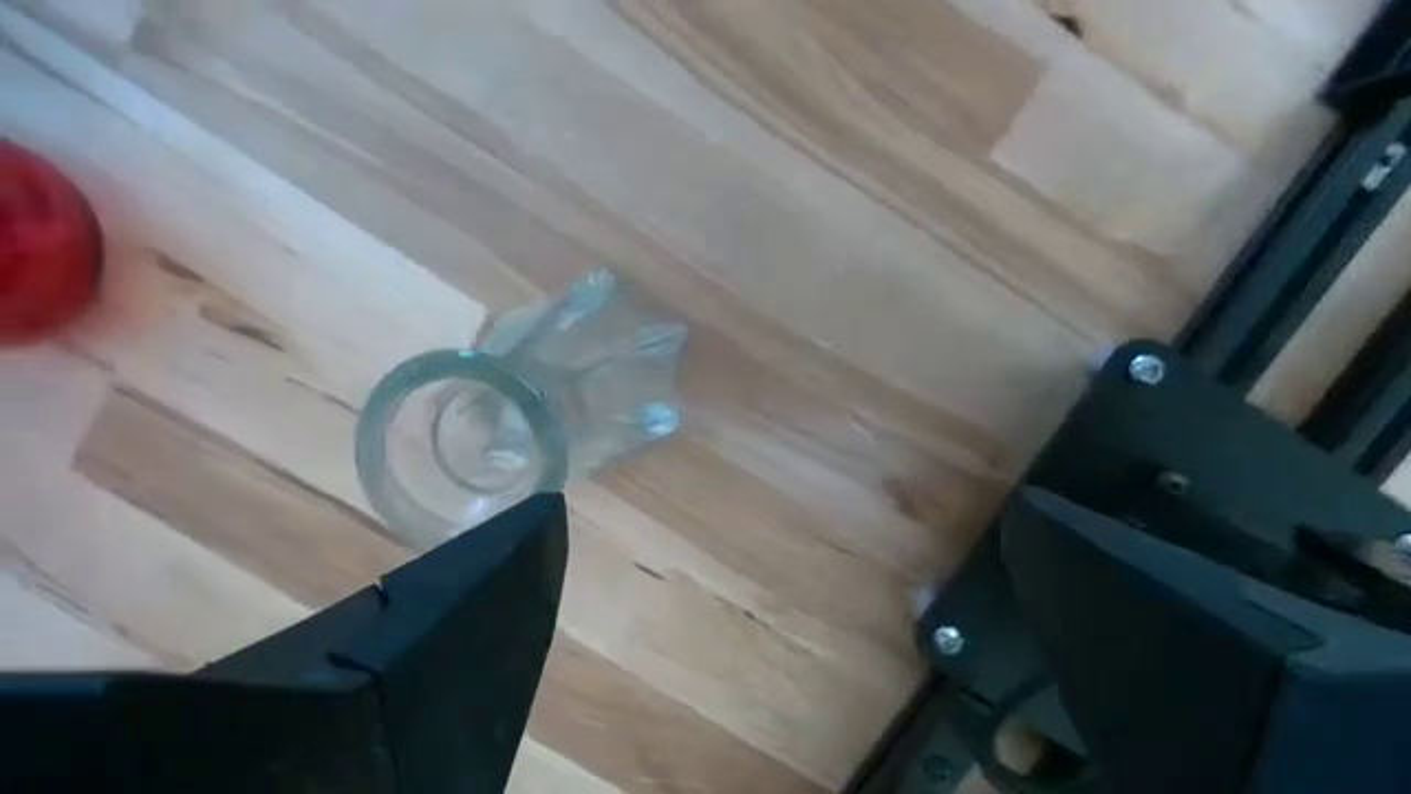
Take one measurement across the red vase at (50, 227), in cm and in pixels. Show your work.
Physical span ~ 5.4 cm
Edges: (50, 166), (50, 334)
Apparent span = 334 - 166 = 168 px
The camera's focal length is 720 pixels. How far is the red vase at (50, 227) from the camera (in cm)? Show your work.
Depth = focal length * physical span / apparent span = 720 * 5.4 / 168 = 23.1 cm
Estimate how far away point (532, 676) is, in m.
0.092
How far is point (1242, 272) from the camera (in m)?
0.232
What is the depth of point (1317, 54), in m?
0.228
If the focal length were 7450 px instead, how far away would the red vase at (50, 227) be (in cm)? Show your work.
Depth = focal length * physical span / apparent span = 7450 * 5.4 / 168 = 239.5 cm
